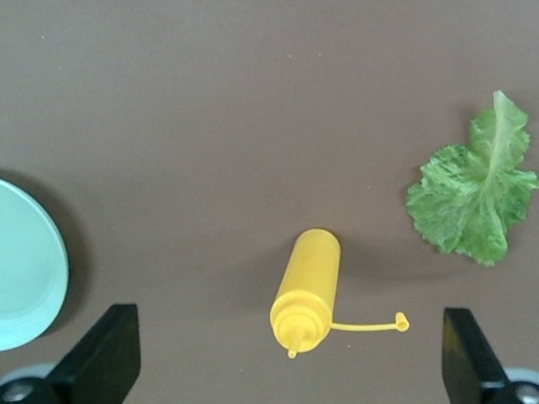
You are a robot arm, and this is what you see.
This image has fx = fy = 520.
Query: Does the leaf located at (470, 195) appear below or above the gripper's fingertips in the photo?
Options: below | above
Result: above
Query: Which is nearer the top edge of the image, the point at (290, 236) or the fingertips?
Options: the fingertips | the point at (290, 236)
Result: the point at (290, 236)
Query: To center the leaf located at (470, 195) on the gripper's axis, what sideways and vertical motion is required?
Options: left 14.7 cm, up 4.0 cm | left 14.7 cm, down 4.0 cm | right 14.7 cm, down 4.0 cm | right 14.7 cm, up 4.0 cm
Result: right 14.7 cm, down 4.0 cm
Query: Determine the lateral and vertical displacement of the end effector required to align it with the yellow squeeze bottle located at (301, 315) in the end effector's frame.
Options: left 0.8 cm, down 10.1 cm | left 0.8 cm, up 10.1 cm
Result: left 0.8 cm, down 10.1 cm
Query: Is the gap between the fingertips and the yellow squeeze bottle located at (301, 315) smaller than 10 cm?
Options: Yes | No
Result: No
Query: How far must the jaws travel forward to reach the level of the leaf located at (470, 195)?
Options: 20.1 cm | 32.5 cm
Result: 32.5 cm
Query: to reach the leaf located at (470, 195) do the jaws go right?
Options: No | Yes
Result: Yes
